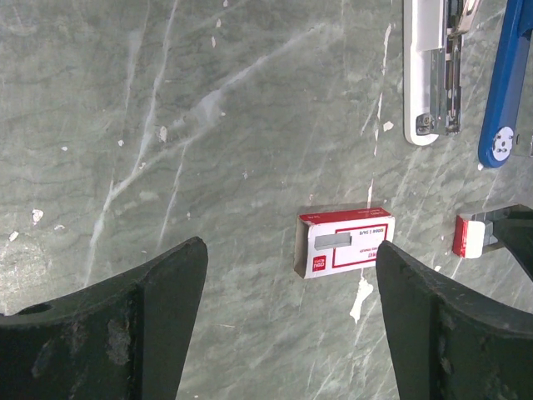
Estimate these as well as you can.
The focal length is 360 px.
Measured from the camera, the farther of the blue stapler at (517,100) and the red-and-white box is the blue stapler.
